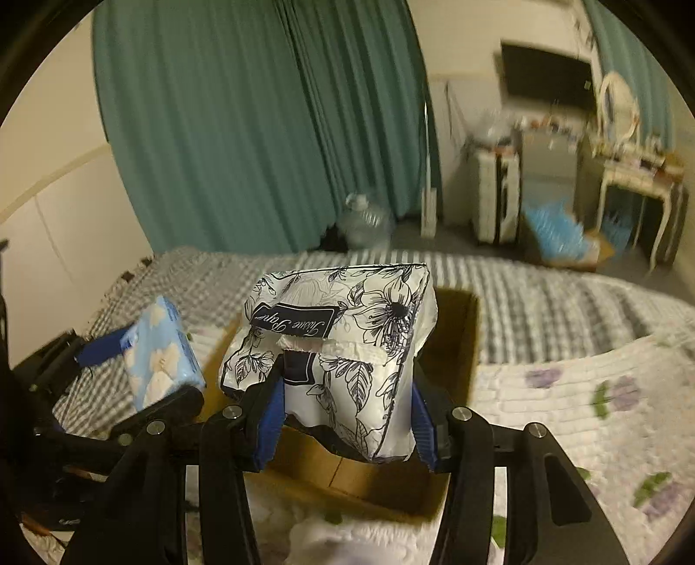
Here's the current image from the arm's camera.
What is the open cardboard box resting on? The bed
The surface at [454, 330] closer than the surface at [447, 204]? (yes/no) Yes
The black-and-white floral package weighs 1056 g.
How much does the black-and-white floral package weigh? 1056 g
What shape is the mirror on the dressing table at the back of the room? The mirror is oval.
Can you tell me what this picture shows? Black gripper arms hold a black-and-white floral package over an open cardboard box in a bedroom with teal curtains.
